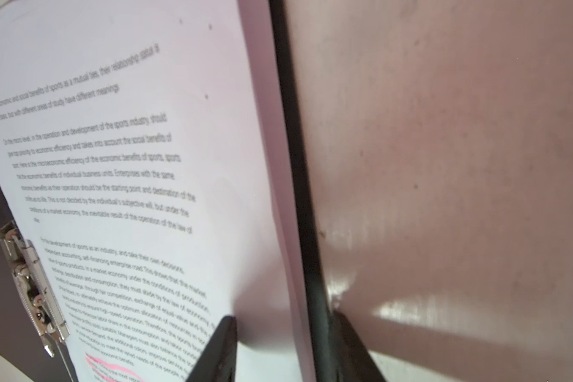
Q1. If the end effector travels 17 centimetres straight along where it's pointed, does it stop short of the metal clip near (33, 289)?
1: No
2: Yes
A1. 1

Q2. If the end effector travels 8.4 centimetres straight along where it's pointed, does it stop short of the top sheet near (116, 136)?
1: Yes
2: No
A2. 2

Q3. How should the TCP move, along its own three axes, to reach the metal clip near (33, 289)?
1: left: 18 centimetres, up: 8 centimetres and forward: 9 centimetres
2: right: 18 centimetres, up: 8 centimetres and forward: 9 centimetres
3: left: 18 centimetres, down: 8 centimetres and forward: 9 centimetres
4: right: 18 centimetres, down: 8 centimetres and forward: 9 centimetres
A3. 3

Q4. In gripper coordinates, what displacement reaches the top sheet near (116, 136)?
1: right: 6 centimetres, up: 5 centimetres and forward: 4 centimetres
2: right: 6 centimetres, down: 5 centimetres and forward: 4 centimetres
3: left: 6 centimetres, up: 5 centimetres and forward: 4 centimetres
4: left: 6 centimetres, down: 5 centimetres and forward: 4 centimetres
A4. 3

